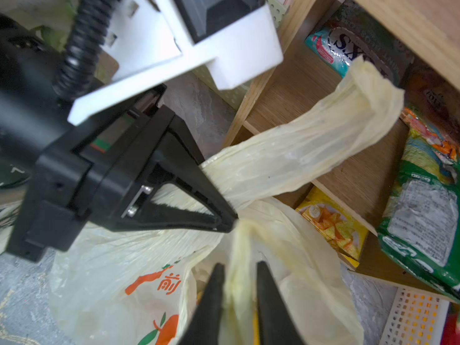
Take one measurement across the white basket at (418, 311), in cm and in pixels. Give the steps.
True size ≈ 9.1 cm
Opposite edges: (389, 315), (443, 326)
Size in pixels = √((443 - 389)² + (326 - 315)²) = 55 px
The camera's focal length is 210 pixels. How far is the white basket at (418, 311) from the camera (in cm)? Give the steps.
Depth = focal length · true size / size in pixels = 210 · 9.1 / 55 = 34.7 cm
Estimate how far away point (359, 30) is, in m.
0.268
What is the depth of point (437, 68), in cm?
9.5
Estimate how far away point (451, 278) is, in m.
0.198
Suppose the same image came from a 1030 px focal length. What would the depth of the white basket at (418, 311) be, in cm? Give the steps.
Depth = focal length · true size / size in pixels = 1030 · 9.1 / 55 = 170.4 cm
